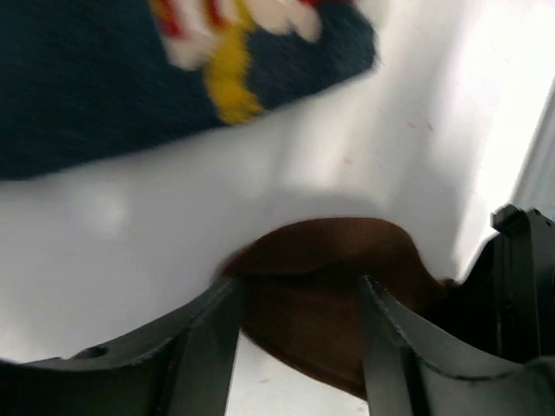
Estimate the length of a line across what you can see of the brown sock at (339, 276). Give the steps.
Physical size ≈ 8.5 cm
Opposite edges: (273, 355), (387, 221)
Size in the image = √((387 − 273)² + (355 − 221)²) = 176 px
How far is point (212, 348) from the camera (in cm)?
10.9
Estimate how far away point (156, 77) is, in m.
0.11
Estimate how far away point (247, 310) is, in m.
0.16
